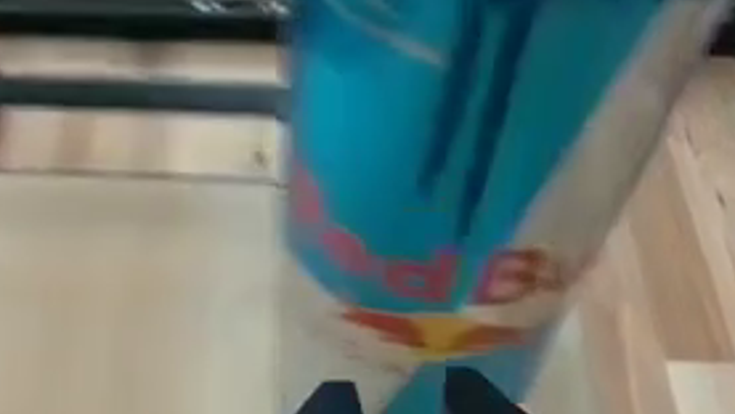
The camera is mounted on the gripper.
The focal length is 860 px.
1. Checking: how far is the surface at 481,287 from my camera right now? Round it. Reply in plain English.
About 13 cm from the camera.
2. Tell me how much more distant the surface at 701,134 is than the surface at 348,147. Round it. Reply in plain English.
Approximately 37 cm.
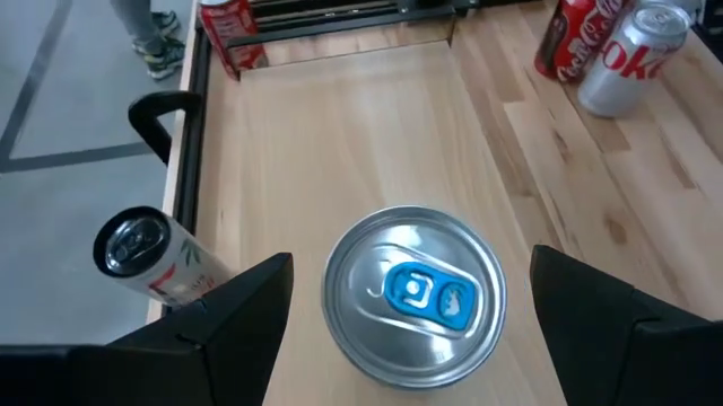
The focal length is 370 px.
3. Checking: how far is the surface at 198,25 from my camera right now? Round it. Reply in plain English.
About 58 cm from the camera.
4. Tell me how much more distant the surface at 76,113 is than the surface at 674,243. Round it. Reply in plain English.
Approximately 132 cm.
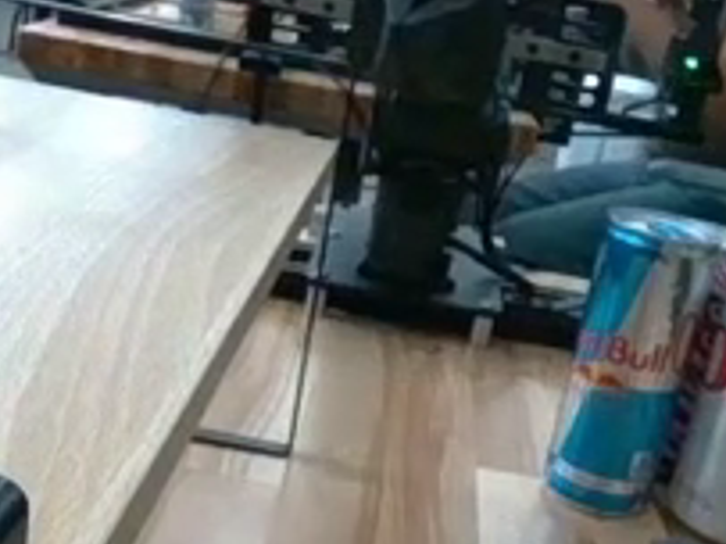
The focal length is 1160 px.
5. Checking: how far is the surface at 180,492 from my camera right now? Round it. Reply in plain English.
About 49 cm from the camera.
